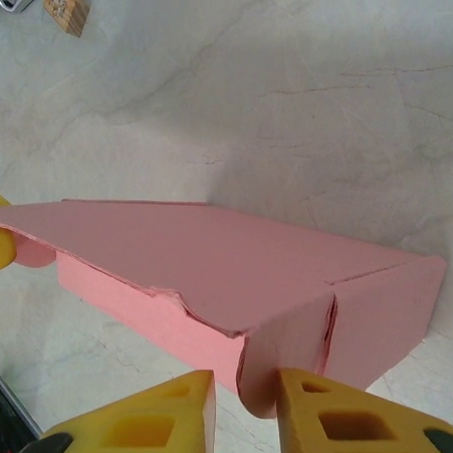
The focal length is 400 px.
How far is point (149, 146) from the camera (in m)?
0.311
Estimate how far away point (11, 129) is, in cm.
47.5
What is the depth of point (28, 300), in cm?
45.5
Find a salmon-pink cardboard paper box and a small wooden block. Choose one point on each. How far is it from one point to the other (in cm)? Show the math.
Salmon-pink cardboard paper box: at (246, 295), depth ≈ 9.5 cm
Small wooden block: at (76, 17), depth ≈ 35.9 cm
Gap across the image ≈ 26.6 cm
Depth gap = 35.9 - 9.5 = 26.4 cm
Total distance = sqrt(gap across the image^2 + depth gap^2) = sqrt(26.6^2 + 26.4^2) = 37.5 cm
